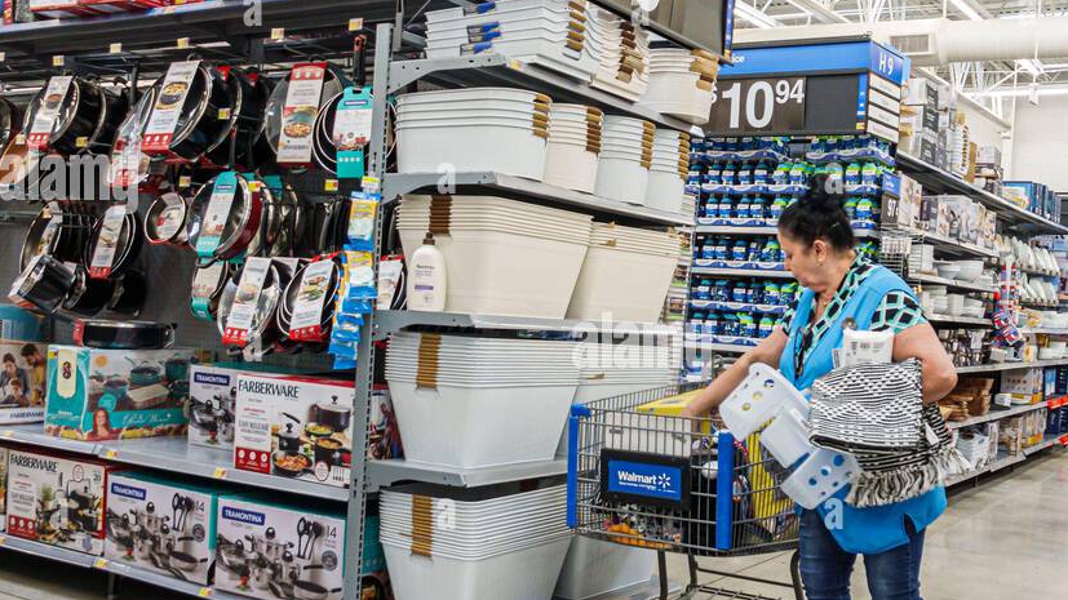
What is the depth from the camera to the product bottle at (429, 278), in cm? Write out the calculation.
Opposite edges: (429, 235), (425, 312)
True span across the view: about 24.4 cm
Apparent span = sqrt((429 - 425)^2 + (312 - 235)^2) = 77 px
Focal length: about 1140 px
Depth = focal length * true span / apparent span = 1140 * 24.4 / 77 = 361.2 cm
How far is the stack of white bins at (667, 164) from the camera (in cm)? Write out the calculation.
Opposite edges: (673, 129), (662, 211)
True span across the view: about 31.6 cm
Apparent span = sqrt((673 - 662)^2 + (211 - 129)^2) = 83 px
Depth = focal length * true span / apparent span = 1140 * 31.6 / 83 = 434.0 cm
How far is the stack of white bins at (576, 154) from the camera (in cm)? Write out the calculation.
Opposite edges: (577, 104), (569, 190)
True span across the view: about 28.5 cm
Apparent span = sqrt((577 - 569)^2 + (190 - 104)^2) = 86 px
Depth = focal length * true span / apparent span = 1140 * 28.5 / 86 = 377.8 cm
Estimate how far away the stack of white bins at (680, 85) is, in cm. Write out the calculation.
Opposite edges: (685, 48), (675, 119)
True span across the view: about 26.8 cm
Apparent span = sqrt((685 - 675)^2 + (119 - 48)^2) = 72 px
Depth = focal length * true span / apparent span = 1140 * 26.8 / 72 = 424.3 cm
